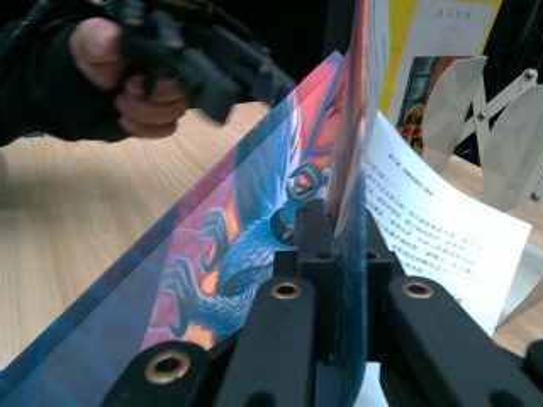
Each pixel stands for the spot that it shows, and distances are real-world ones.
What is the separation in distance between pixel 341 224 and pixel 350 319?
0.075 feet

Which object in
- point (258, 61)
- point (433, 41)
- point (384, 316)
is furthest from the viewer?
point (433, 41)

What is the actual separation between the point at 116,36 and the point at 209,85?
0.077 metres

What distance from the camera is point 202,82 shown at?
192 mm

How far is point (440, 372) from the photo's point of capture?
4.8 cm

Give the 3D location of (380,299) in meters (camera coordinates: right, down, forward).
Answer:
(0.023, 0.020, 0.074)

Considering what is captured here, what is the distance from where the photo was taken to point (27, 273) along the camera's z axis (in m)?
0.290

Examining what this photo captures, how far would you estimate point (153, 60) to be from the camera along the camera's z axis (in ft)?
0.696

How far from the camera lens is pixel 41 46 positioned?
0.282m

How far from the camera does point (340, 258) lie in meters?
0.081

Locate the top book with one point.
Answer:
[221,246]

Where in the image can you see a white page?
(436, 221)

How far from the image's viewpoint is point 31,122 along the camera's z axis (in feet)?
1.010

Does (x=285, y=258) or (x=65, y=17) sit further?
(x=65, y=17)

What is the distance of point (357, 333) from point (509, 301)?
0.287m

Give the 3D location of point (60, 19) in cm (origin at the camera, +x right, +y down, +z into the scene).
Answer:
(-15.1, -13.2, 27.5)

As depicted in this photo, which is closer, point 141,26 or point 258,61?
point 141,26

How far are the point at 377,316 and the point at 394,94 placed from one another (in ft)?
1.035

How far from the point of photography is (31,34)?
28.0 cm
